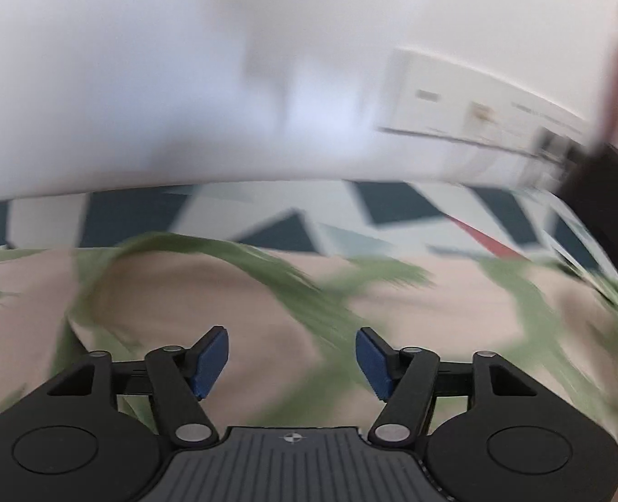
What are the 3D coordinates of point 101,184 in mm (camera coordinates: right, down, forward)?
(-206, -67, 296)

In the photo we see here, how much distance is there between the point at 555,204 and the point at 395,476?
1.802 ft

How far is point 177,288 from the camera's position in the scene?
0.724 feet

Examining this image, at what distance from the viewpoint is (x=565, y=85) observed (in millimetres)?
366

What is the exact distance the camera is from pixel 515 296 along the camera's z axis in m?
0.28

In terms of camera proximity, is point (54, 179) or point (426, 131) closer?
point (54, 179)

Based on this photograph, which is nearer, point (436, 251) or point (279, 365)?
point (279, 365)

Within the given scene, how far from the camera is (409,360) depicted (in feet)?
0.34

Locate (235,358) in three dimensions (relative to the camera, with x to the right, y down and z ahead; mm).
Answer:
(-43, 64, 195)

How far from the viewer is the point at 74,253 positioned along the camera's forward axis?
0.22 m

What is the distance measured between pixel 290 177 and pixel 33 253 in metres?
0.25

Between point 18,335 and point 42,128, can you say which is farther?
point 42,128

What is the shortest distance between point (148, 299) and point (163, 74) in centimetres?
19.2

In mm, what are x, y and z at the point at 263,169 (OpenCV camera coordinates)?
(-46, -82, 340)

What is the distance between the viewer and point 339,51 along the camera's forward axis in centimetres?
28.3

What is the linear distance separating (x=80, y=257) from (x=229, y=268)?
0.12m

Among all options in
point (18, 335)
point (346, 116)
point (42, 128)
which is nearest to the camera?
point (18, 335)

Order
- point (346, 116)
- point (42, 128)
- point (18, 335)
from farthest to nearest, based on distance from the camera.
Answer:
point (346, 116) → point (42, 128) → point (18, 335)

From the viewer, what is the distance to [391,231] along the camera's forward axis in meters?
0.30

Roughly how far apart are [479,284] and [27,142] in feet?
1.46

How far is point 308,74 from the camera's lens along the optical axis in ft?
0.96

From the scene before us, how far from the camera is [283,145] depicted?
341mm

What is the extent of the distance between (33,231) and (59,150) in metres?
0.09
